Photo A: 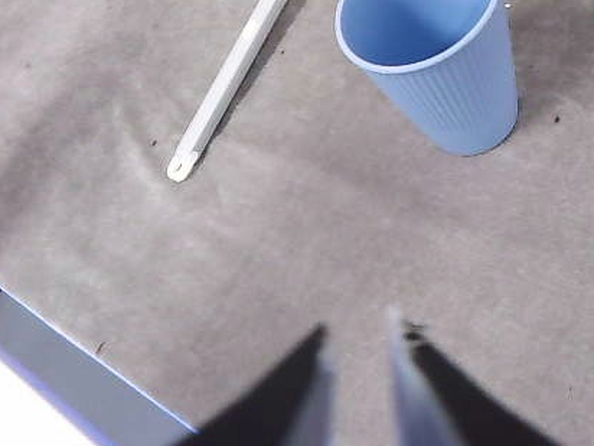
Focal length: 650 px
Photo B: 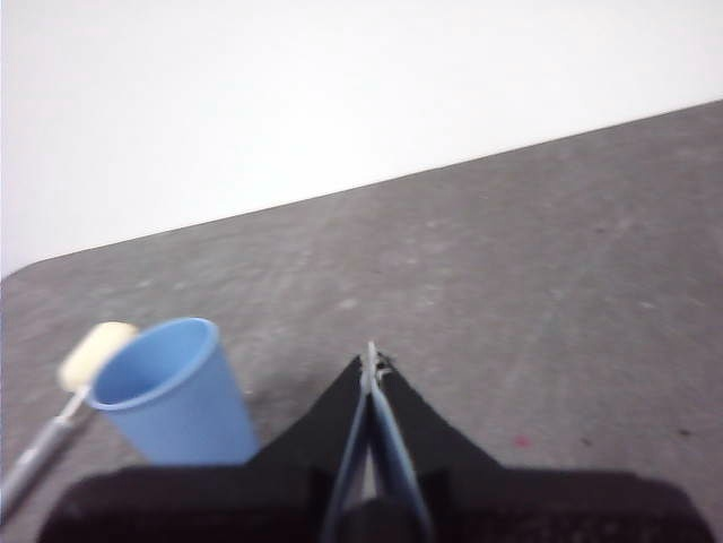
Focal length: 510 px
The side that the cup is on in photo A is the right.
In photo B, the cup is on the left.
